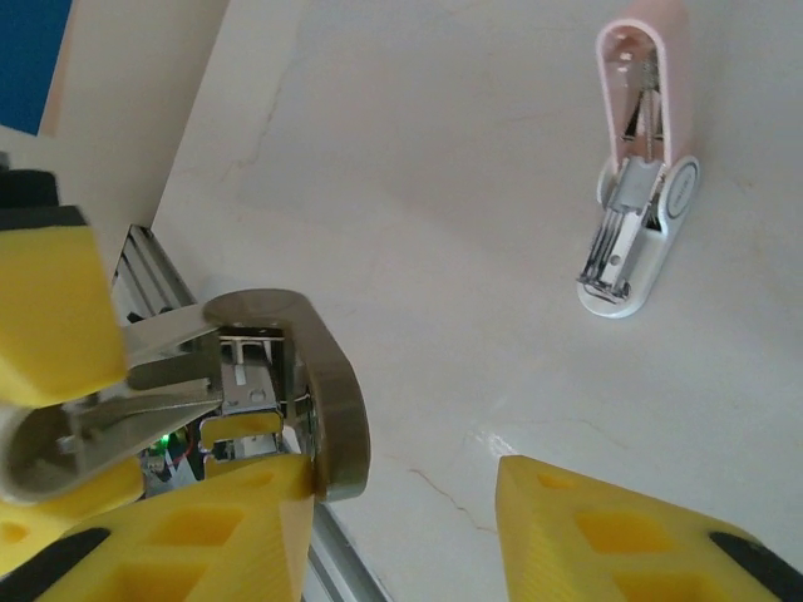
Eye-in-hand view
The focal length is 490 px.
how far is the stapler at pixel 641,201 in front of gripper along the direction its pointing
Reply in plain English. Projected onto the approach axis, the distance from the fingertips to the stapler at pixel 641,201 comes to 11.1 cm.
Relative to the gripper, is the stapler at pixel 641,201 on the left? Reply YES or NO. NO
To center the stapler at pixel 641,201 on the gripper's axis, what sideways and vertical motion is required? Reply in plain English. To center the stapler at pixel 641,201 on the tool axis, the gripper moves 8.7 cm to the right and 2.4 cm up.
